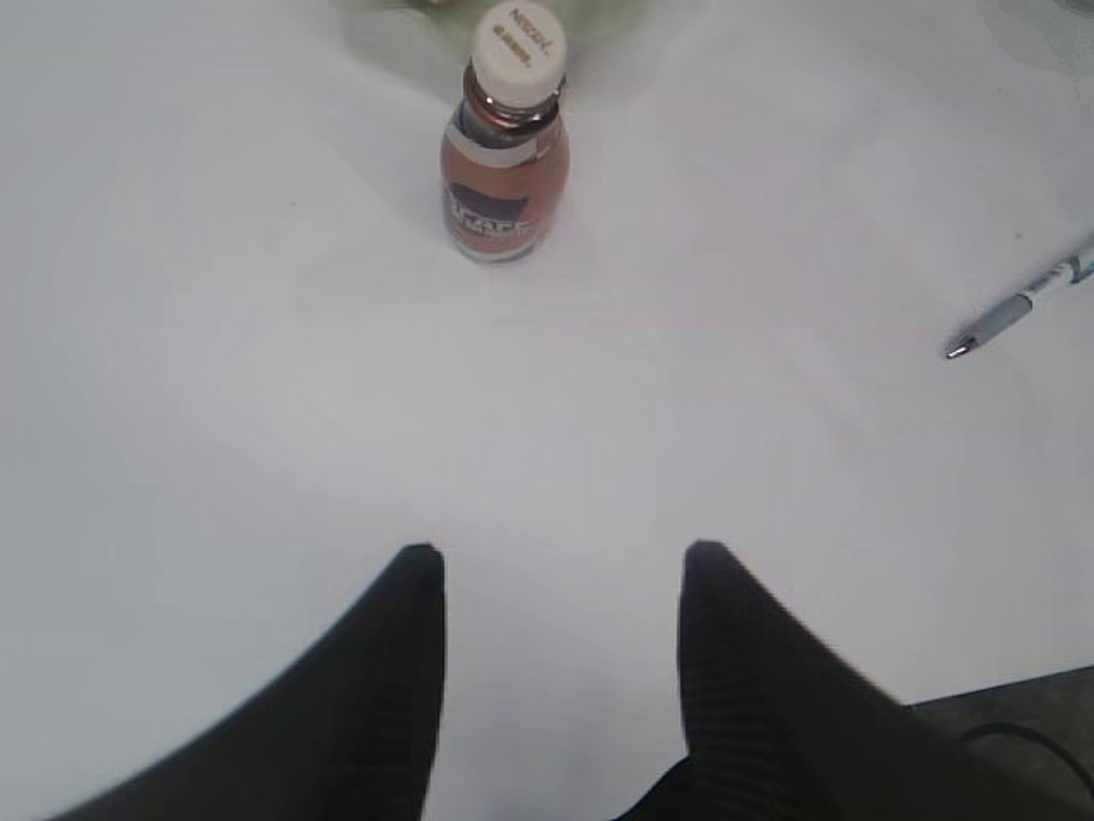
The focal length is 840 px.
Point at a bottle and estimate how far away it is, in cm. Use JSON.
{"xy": [506, 144], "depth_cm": 32.2}
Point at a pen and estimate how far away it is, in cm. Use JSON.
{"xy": [1077, 269], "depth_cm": 47.1}
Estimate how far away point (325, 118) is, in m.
0.443
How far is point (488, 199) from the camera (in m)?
0.359
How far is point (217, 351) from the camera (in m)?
0.420
